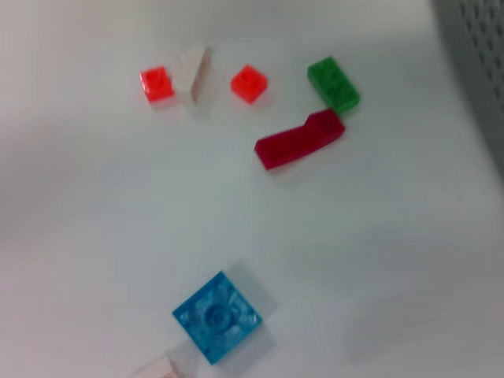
The maximum extent of the dark red block at (277, 150) is roughly 1.9 in.
As the crow flies, the green block at (331, 83) to the dark red block at (277, 150) is 2.0 in.
The real width of the green block at (331, 83) is roughly 0.7 in.
To fit around the blue block at (217, 318), the fingers should spread 1.1 in.
